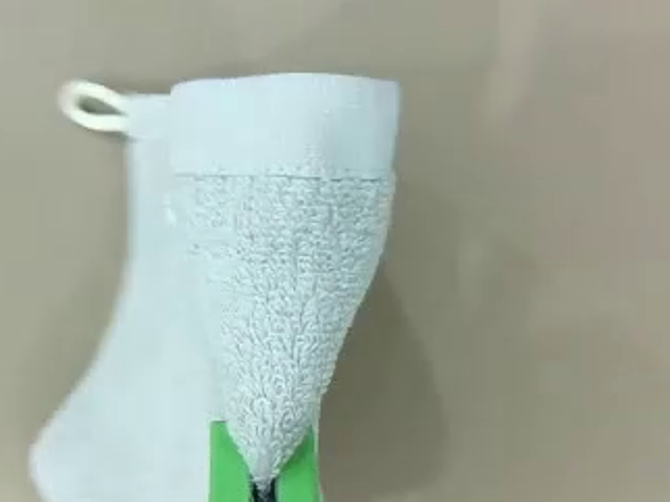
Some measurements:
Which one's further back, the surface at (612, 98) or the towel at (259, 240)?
The surface at (612, 98).
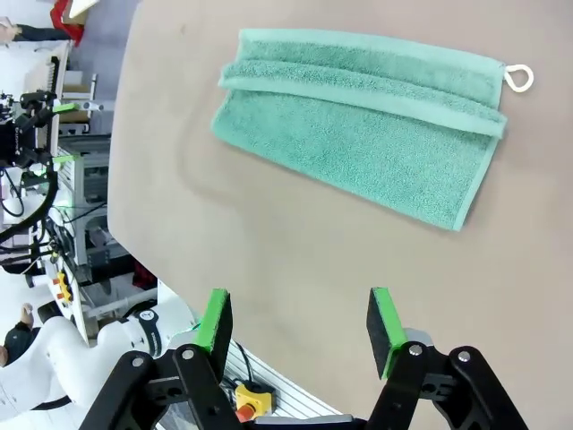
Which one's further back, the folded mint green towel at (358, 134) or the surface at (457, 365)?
The folded mint green towel at (358, 134).
